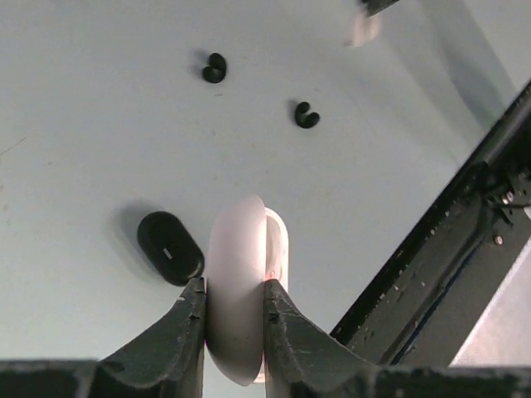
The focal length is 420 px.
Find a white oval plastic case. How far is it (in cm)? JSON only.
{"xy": [246, 258], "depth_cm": 13.7}
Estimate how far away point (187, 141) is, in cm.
37.6
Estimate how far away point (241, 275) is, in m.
0.14
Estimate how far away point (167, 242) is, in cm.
33.9
